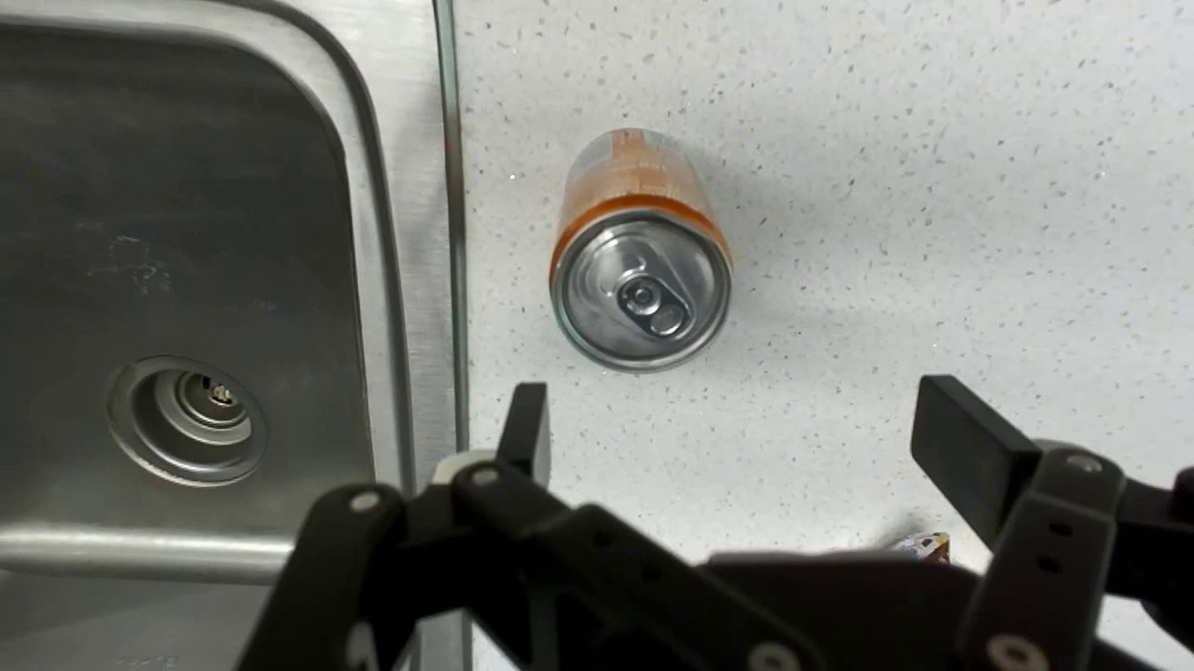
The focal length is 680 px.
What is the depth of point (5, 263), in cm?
43.9
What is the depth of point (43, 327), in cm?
46.4
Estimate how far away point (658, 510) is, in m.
0.38
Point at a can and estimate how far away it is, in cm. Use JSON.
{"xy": [640, 273], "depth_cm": 19.9}
